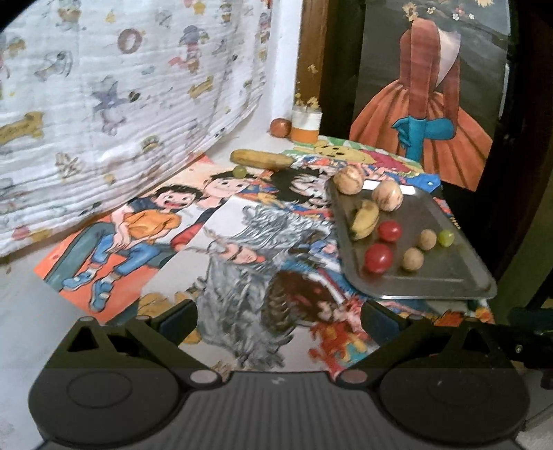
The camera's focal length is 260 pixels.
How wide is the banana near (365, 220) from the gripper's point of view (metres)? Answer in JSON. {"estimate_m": 0.030}
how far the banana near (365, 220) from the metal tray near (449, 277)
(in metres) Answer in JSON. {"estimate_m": 0.130}
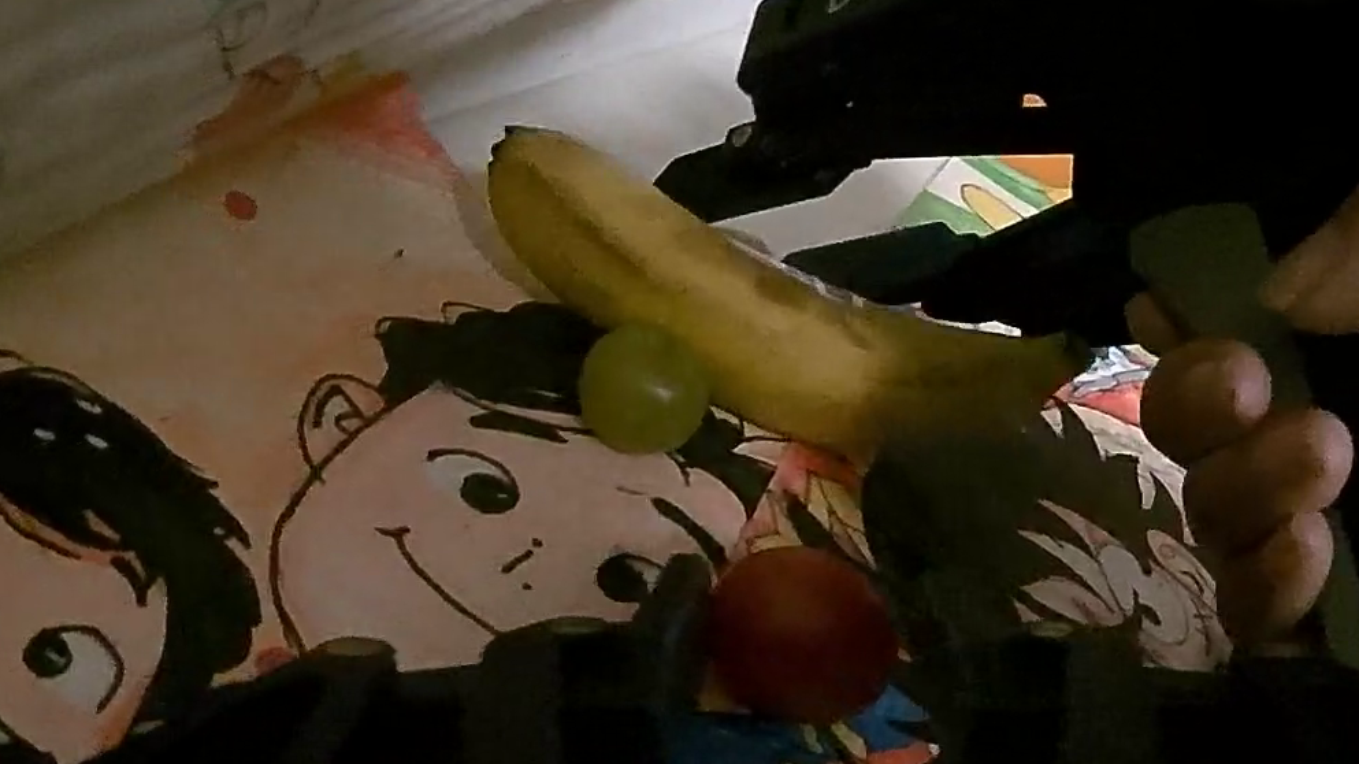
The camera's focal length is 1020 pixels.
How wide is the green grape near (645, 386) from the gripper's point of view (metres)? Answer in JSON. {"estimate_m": 0.026}
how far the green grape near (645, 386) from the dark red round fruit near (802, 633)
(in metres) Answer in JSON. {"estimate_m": 0.062}
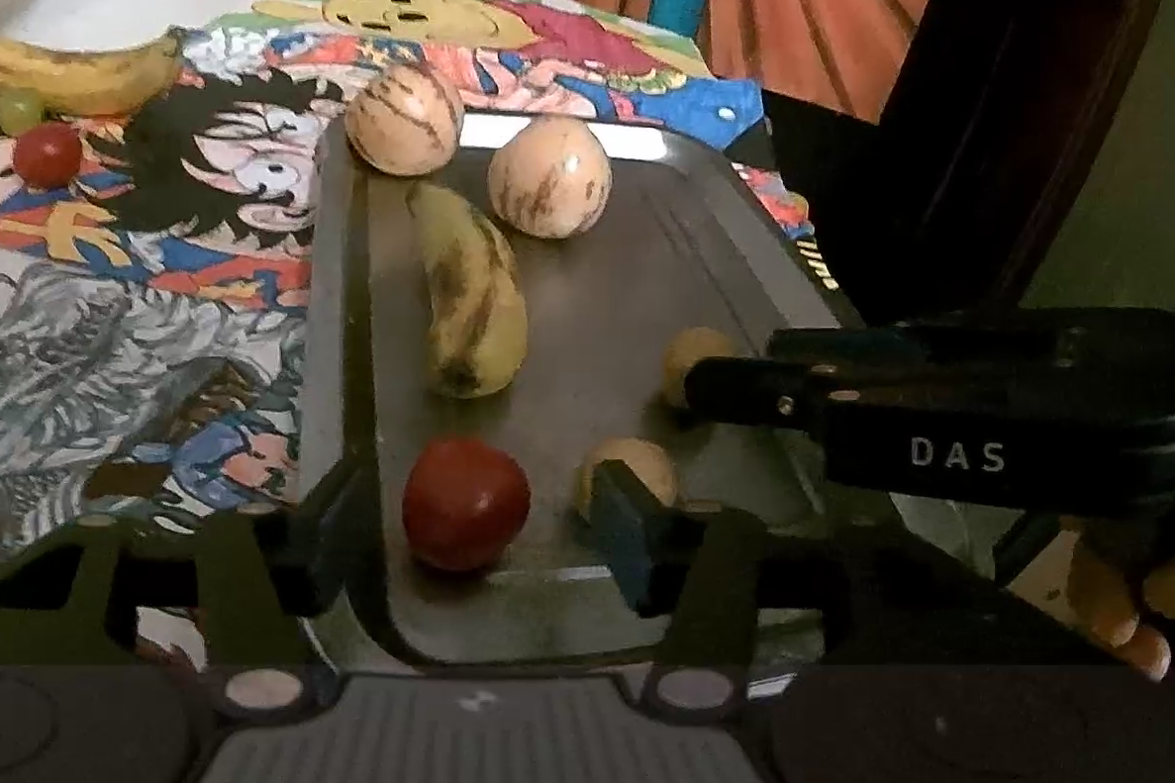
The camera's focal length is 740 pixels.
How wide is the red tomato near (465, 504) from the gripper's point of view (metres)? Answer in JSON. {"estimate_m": 0.029}
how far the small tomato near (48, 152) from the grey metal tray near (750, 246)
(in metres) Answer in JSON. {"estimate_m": 0.308}
